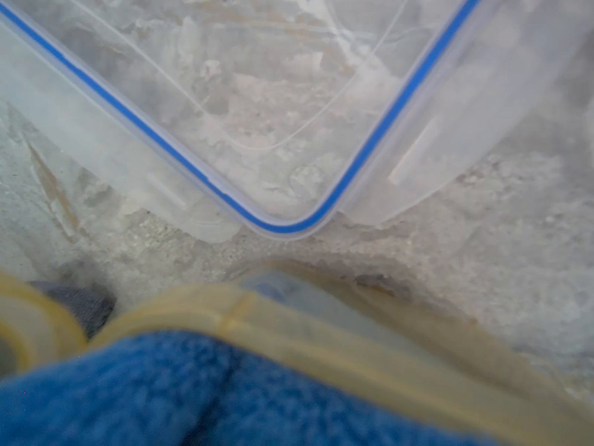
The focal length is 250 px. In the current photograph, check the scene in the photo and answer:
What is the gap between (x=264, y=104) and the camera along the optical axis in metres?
0.094

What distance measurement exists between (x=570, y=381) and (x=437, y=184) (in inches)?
2.84

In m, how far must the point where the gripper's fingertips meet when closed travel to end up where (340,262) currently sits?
0.042

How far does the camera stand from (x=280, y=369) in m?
0.053

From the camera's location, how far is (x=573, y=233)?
0.082m

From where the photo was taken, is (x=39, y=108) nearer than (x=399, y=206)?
No

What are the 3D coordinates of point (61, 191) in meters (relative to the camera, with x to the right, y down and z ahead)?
(-0.119, -0.015, 0.118)

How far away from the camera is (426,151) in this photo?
0.086 meters

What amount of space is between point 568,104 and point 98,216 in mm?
182

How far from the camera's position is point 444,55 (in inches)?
3.23

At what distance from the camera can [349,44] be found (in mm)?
87

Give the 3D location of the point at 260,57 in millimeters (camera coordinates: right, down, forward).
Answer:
(-14, -59, 93)

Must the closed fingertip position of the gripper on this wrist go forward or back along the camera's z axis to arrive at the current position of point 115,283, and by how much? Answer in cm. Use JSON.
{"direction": "forward", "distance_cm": 2.2}

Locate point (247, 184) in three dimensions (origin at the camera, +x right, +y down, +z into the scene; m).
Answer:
(-0.020, -0.015, 0.099)

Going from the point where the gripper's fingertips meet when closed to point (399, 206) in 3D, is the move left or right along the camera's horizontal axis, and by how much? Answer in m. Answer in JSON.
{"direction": "right", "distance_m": 0.041}

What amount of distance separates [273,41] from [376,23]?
0.036 meters

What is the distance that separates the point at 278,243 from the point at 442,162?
6.3cm

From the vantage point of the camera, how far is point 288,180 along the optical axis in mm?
96

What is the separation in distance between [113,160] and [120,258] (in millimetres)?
44

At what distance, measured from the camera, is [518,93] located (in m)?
0.080

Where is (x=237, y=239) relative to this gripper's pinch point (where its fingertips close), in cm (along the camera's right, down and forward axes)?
(-2.0, -4.3, 0.7)

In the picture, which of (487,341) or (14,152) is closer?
(487,341)

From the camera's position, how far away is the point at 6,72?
0.382 ft

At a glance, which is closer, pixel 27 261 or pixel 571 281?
pixel 571 281

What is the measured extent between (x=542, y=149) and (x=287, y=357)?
0.095 meters
